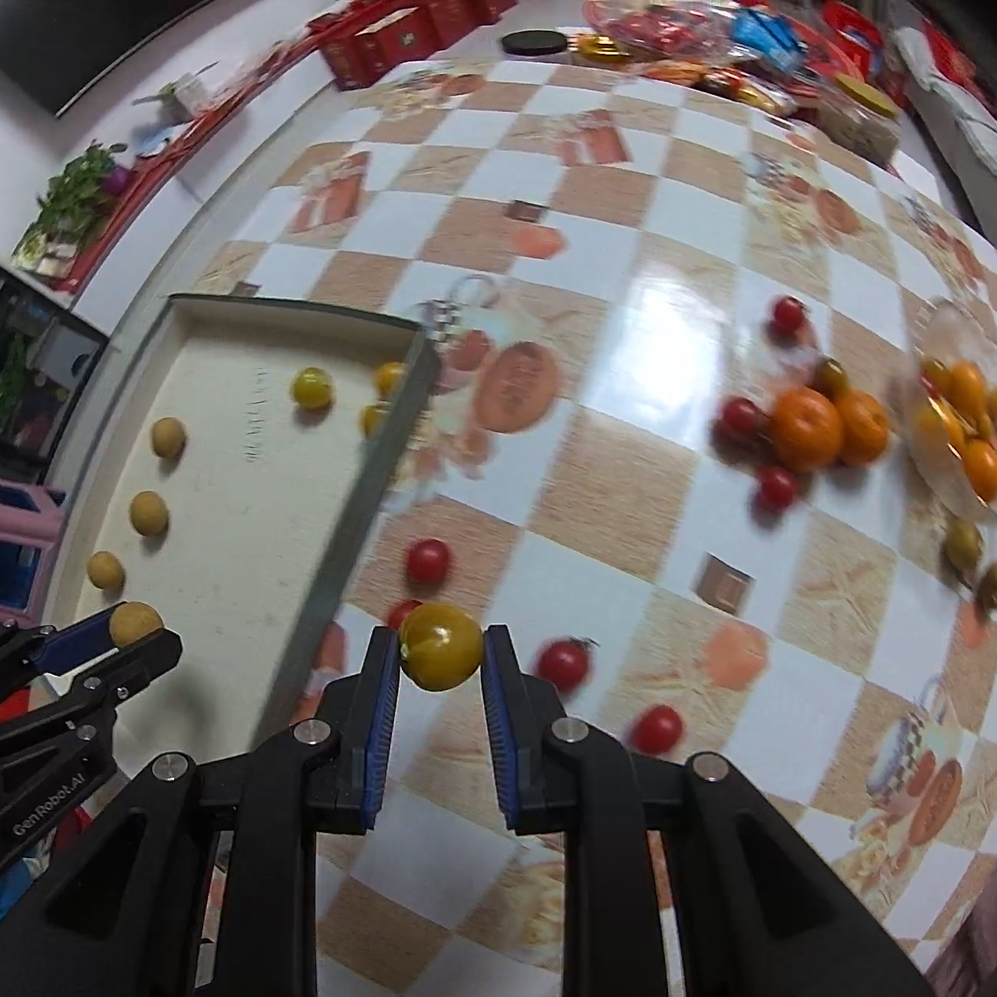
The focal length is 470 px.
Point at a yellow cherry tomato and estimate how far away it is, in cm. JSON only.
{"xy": [442, 642], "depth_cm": 11.0}
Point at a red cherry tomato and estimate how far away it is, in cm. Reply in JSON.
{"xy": [659, 728], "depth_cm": 15.7}
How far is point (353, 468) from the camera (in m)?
0.232
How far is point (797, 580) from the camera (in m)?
0.167
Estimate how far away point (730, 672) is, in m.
0.168
